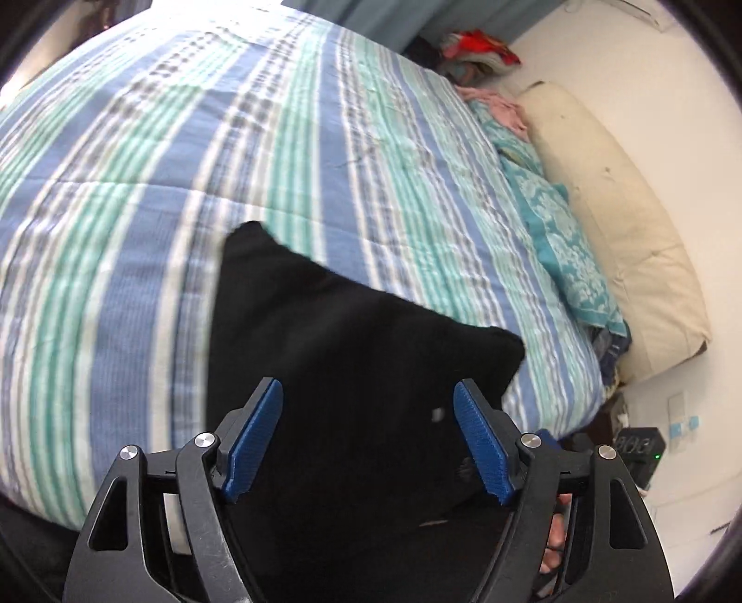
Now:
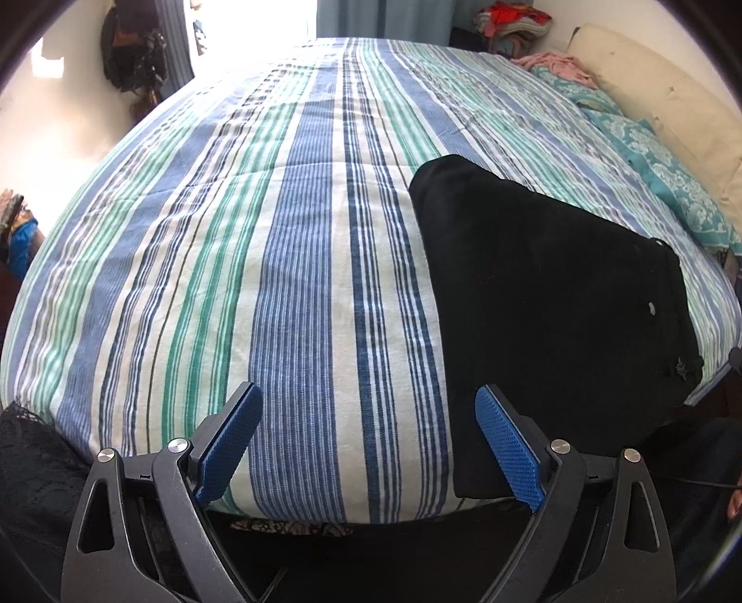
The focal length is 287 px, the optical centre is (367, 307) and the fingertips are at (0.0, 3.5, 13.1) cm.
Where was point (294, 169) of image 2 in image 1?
[153, 191]
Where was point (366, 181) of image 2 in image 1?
[213, 227]
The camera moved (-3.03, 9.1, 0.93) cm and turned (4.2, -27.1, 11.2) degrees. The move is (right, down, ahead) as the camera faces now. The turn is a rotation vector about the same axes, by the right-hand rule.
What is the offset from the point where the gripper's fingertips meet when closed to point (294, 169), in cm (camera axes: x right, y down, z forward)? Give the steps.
Match in image 1: (153, 191)
Lens distortion: significant, but it mostly cancels in the depth
Without the rotation = (153, 191) rotated by (-4.2, 27.1, -11.2) degrees = (308, 257)
Disparity in y = 257 - 169 = 88 px
Pixels from centre = 257 - 307 = -50 px
Depth = (focal length · move down - pixels from centre · move ahead) / disparity = (287 · 9.1 - (-50) · 0.93) / 88 = (2611.7 - (-46.5)) / 88 = 2658.2 / 88 = 30.2 cm
Right of the camera ≈ -8.6 cm
Down from the camera ≈ -16.2 cm
From the fingertips = (right, down, depth) - fingertips = (-8.6, -16.2, 30.2) - (0.0, 3.5, 13.1) = (-8.6, -19.7, 17.1) cm
Between the fingers? no
